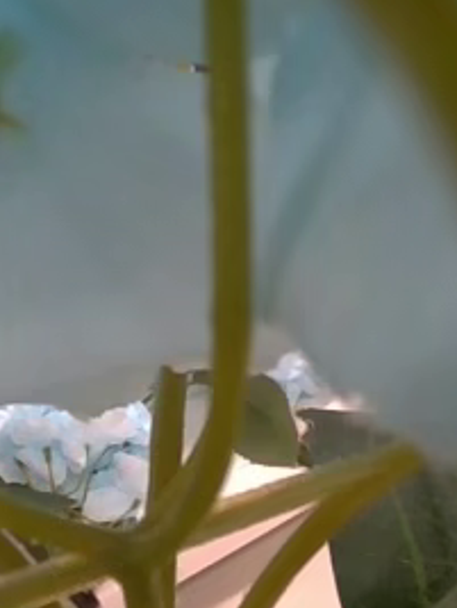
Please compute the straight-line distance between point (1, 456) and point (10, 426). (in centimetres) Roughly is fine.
2 cm.

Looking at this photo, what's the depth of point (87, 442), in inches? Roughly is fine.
21 in.

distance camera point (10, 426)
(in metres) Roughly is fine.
0.54 m.

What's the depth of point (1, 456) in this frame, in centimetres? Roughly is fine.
54 cm.

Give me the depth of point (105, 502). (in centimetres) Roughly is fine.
55 cm.

